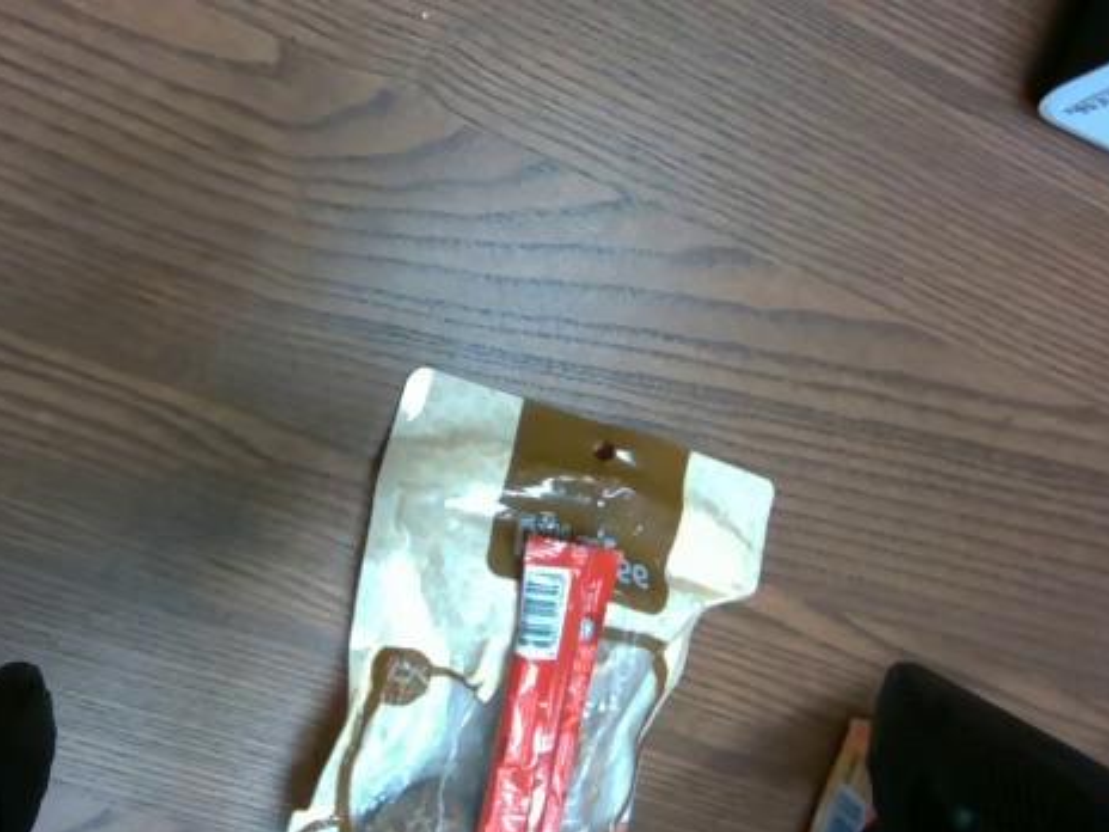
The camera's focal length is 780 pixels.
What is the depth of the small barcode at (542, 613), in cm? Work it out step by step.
Actual size ~ 3.3 cm
Endpoints: (537, 659), (548, 566)
Size in the image = sqrt((548 - 537)**2 + (659 - 566)**2) = 94 px
Distance = focal length * actual size / size in the image = 780 * 3.3 / 94 = 27.4 cm
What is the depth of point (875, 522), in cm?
32.4
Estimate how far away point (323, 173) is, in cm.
26.4
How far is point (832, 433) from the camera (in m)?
0.313
